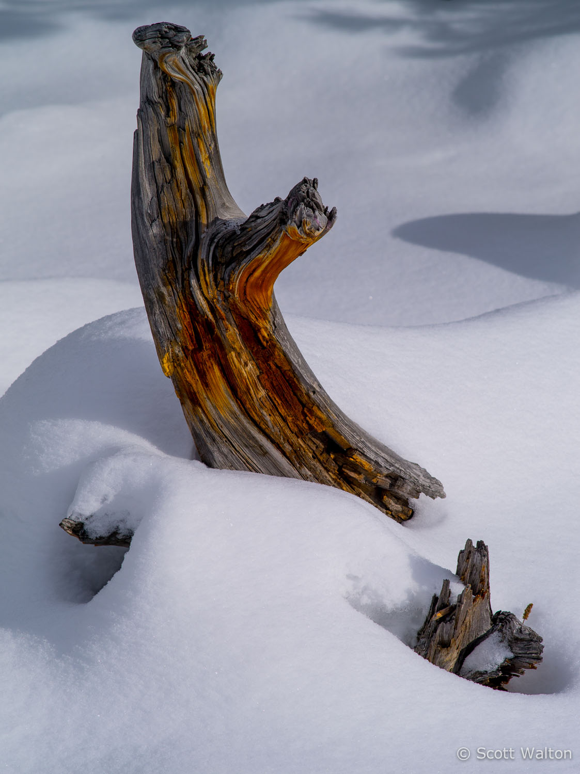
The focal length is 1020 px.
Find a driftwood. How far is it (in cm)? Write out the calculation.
Position in the image: (236, 294)
Edge pixels: (136, 31), (395, 518)
Size in pixels = √((395 − 136)² + (518 − 31)²) = 552 px
Real size ≈ 89.4 cm
Depth = focal length × real size ÷ size in pixels = 1020 × 89.4 ÷ 552 = 165.2 cm
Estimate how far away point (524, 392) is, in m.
2.07
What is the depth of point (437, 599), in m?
1.51
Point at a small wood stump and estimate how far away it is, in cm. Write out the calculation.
Position in the image: (477, 629)
Edge pixels: (457, 560), (503, 685)
Size in pixels = √((503 − 457)² + (685 − 560)²) = 133 px
Real size ≈ 20.0 cm
Depth = focal length × real size ÷ size in pixels = 1020 × 20.0 ÷ 133 = 153.4 cm
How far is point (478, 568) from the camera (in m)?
1.52
